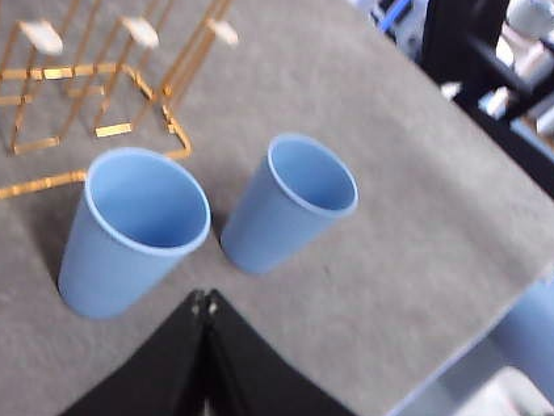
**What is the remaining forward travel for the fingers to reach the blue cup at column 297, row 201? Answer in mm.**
303 millimetres

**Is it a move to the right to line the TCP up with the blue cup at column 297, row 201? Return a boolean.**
true

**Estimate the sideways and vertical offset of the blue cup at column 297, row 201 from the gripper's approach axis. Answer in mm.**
70 millimetres to the right; 94 millimetres down

